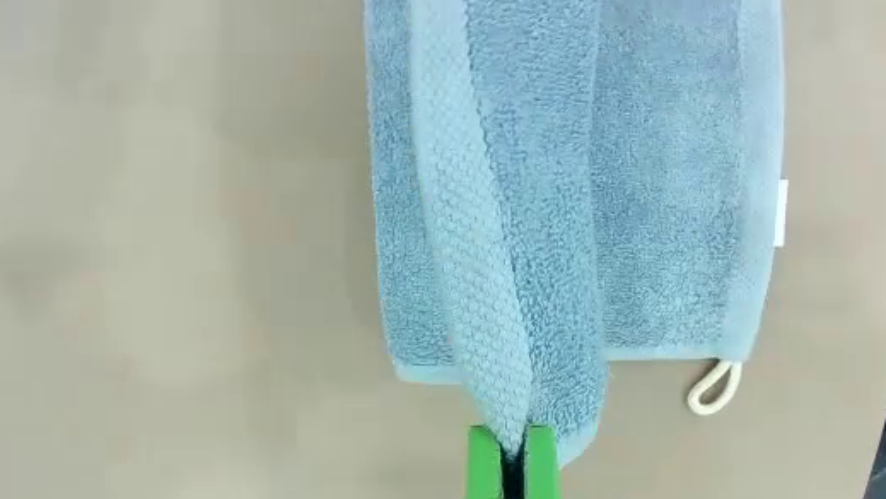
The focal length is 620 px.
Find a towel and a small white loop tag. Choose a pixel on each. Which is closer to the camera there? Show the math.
Towel: pixel (519, 33), depth: about 15.8 cm
Small white loop tag: pixel (724, 368), depth: about 28.1 cm
Comparison: 15.8 < 28.1
Closer: towel
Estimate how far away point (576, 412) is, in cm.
15.6
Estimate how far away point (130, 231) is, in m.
0.245
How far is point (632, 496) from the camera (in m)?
0.300
